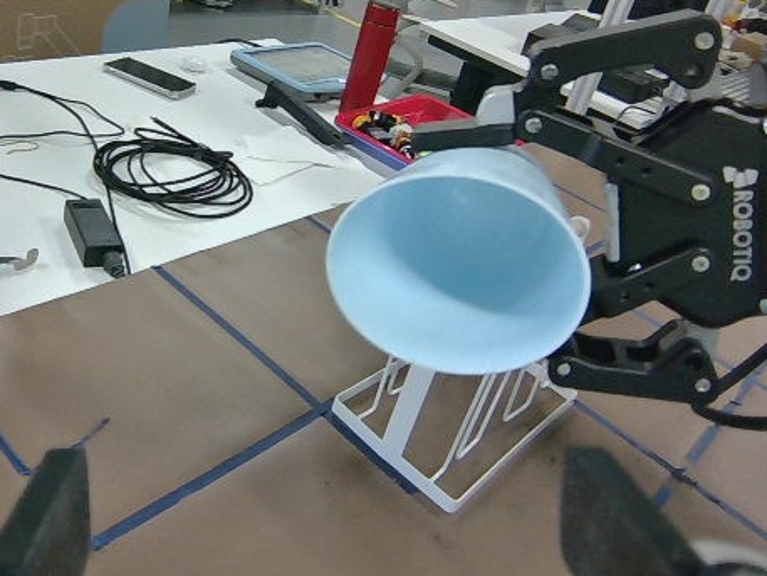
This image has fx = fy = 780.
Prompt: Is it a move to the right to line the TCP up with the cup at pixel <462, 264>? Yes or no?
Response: yes

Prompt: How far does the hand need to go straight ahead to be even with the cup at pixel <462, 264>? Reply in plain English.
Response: The along-axis distance from the fingertips to the cup at pixel <462, 264> works out to 17.6 centimeters.

